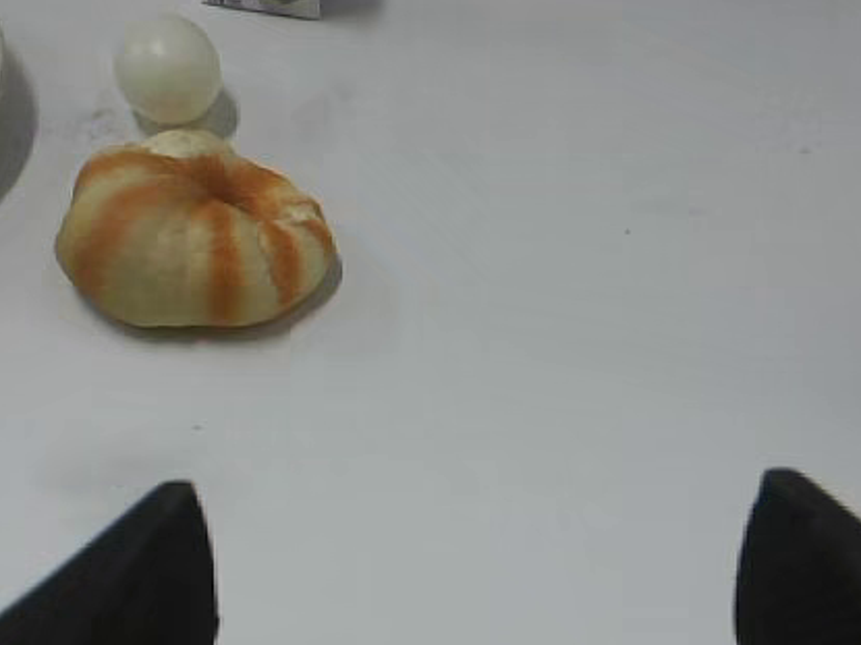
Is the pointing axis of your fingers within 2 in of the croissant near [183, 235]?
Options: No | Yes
No

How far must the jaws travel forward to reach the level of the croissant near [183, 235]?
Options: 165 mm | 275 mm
275 mm

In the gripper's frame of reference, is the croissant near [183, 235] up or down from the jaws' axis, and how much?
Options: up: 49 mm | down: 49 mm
down: 49 mm

